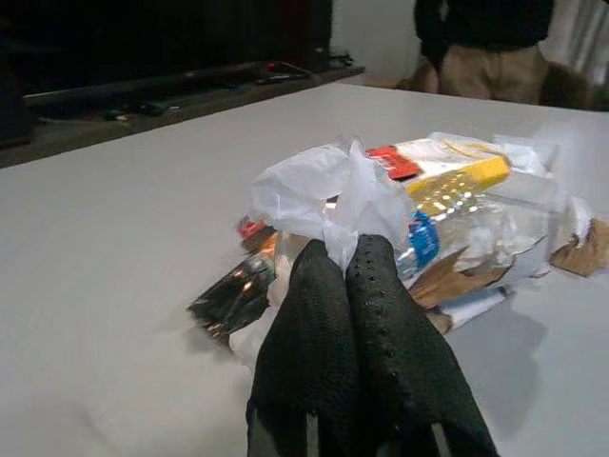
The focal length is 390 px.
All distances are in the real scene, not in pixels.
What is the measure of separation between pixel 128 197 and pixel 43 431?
26.8 centimetres

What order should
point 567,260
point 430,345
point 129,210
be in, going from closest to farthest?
1. point 430,345
2. point 567,260
3. point 129,210

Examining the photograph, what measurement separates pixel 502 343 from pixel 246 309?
0.503ft

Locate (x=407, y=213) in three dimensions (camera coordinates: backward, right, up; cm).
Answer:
(-10.1, 2.6, 0.4)

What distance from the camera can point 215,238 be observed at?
0.332 metres

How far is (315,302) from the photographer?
0.068 m

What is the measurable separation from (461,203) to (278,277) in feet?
0.613

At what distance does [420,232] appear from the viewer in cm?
24.4

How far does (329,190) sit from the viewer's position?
0.326 feet

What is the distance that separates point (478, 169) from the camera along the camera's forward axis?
31.5cm

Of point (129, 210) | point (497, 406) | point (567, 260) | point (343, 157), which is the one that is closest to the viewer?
point (343, 157)

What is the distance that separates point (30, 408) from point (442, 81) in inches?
46.94

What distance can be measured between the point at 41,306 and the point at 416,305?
27.4cm

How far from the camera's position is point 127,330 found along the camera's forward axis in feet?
0.783

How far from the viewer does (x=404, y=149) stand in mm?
348

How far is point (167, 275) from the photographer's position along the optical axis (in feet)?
0.939

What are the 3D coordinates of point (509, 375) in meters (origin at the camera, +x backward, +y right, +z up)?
(-0.210, 0.110, -0.079)

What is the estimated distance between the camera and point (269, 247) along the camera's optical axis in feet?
0.808

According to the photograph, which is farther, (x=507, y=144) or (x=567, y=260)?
(x=507, y=144)

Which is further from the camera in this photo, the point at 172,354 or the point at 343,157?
the point at 172,354

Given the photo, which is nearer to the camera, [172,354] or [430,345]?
[430,345]

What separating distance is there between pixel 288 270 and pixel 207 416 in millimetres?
123

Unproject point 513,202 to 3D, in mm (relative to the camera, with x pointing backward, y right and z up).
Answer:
(-393, 209, 28)
